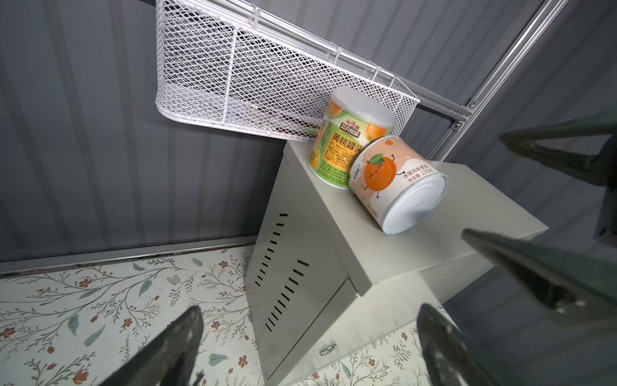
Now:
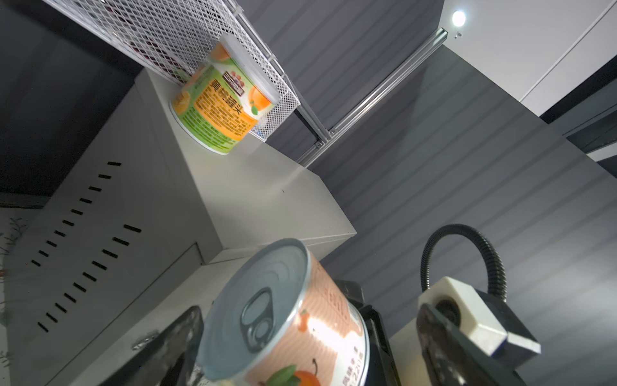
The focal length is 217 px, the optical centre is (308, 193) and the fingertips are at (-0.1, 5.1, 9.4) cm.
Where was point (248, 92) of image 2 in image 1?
[364, 131]
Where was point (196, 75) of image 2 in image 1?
[320, 133]
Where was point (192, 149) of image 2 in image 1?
[330, 195]
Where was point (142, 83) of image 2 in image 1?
[287, 153]
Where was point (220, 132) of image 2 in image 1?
[347, 172]
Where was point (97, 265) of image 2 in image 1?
[288, 289]
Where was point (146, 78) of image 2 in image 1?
[289, 148]
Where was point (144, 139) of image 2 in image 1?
[297, 195]
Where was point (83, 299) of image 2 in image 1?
[285, 312]
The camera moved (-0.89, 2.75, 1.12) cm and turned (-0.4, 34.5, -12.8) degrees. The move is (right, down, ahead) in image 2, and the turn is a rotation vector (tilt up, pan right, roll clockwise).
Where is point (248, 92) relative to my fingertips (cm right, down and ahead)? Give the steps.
In image 1: (364, 131)
Lens distortion: small, but non-square pixels can throw off triangulation
Depth ≈ 20.2 cm
Right of the camera ≈ -5.6 cm
Down from the camera ≈ -8.8 cm
Offset = (right, down, depth) - fingertips = (-5.6, -8.8, 20.2) - (-0.1, 5.1, 9.4) = (-5.5, -13.9, 10.8) cm
Between the fingers? no
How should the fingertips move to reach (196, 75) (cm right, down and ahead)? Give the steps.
In image 1: (320, 133)
Lens distortion: small, but non-square pixels can throw off triangulation
Depth ≈ 20.6 cm
Right of the camera ≈ -10.7 cm
Down from the camera ≈ -10.4 cm
Offset = (right, down, depth) - fingertips = (-10.7, -10.4, 20.6) - (-0.1, 5.1, 9.4) = (-10.6, -15.5, 11.2) cm
Between the fingers? no
